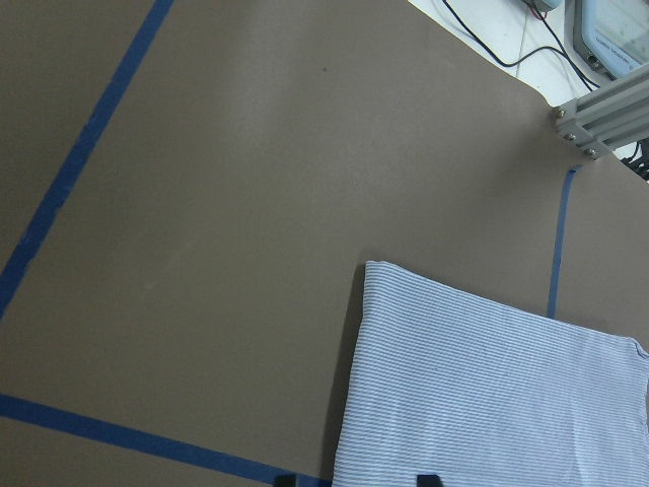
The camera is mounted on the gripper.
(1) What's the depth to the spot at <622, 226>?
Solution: 51.1 cm
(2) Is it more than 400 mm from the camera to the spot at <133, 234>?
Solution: No
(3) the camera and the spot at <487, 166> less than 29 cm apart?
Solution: No
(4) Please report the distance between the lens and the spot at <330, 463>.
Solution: 30.4 cm
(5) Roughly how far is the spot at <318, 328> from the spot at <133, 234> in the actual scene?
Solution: 13.2 cm
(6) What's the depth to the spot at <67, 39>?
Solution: 28.1 cm
